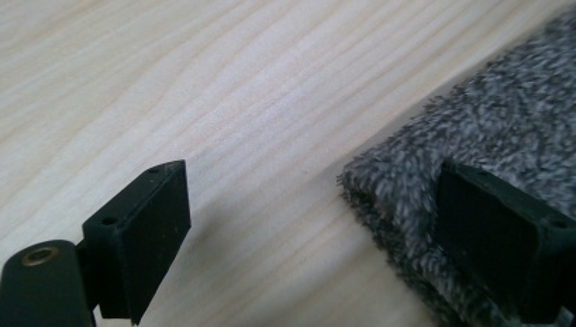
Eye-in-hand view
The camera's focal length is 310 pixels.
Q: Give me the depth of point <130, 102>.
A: about 12.6 cm
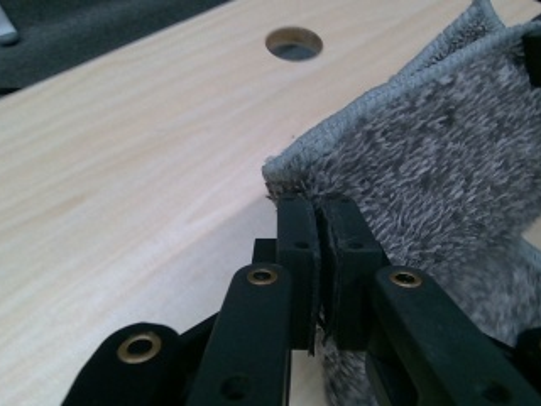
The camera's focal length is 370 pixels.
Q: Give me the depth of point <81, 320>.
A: about 18.7 cm
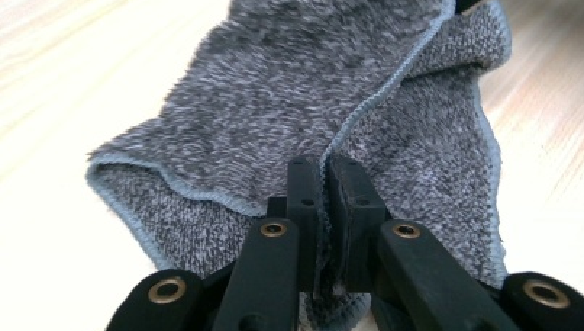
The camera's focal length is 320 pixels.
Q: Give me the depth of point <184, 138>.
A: about 16.1 cm
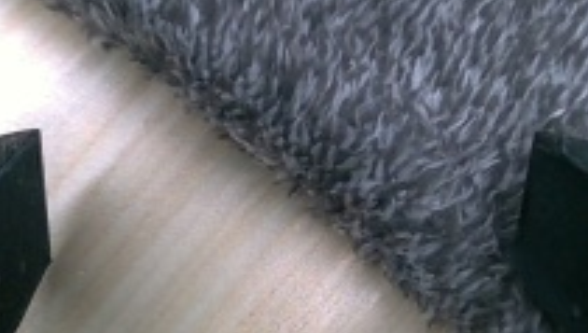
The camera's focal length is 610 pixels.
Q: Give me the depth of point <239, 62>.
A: about 9.4 cm
